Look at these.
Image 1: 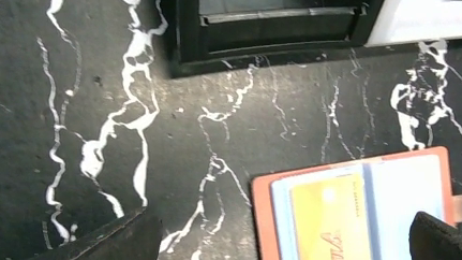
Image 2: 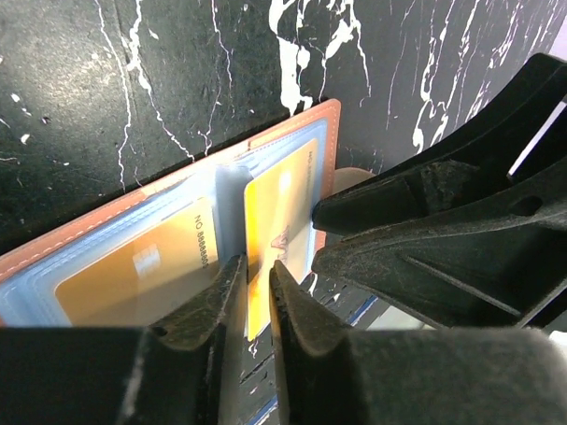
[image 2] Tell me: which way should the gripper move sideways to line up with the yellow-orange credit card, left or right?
Left
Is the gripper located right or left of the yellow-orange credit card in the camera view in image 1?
Left
